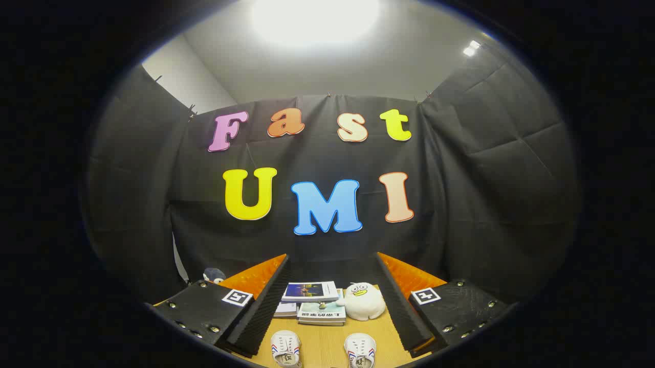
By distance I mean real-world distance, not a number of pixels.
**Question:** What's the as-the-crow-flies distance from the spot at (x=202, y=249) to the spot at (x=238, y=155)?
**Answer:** Approximately 73.9 centimeters.

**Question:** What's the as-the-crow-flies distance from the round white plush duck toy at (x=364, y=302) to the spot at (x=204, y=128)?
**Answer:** Approximately 155.4 centimeters.

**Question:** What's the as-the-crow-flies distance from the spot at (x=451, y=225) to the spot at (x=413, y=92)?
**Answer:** Approximately 226.1 centimeters.

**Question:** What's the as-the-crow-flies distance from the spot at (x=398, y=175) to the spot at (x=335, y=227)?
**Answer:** Approximately 47.0 centimeters.

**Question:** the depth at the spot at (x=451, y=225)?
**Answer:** Approximately 67.9 centimeters.

